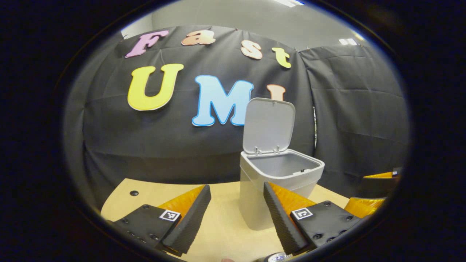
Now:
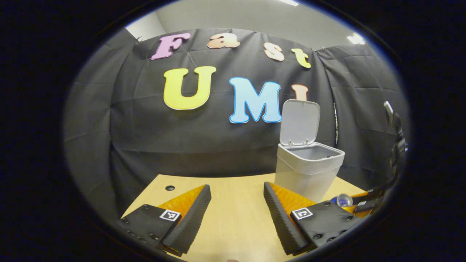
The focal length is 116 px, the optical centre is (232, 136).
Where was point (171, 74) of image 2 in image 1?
[138, 72]
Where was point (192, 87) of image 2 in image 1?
[156, 86]
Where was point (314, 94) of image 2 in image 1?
[292, 96]
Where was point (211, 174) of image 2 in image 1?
[175, 180]
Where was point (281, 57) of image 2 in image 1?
[259, 55]
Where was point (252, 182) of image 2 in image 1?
[218, 192]
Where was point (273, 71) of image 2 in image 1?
[248, 70]
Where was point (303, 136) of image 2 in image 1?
[274, 142]
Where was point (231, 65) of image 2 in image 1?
[201, 63]
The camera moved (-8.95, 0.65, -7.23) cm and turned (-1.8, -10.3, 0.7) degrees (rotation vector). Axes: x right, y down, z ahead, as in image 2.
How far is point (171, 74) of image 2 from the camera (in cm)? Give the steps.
In image 1: (138, 72)
Lens distortion: too large to triangulate
Depth by eye ~ 60.8 cm
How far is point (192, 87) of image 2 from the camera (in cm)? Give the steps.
In image 1: (156, 86)
Lens distortion: too large to triangulate
Depth by eye ~ 65.1 cm
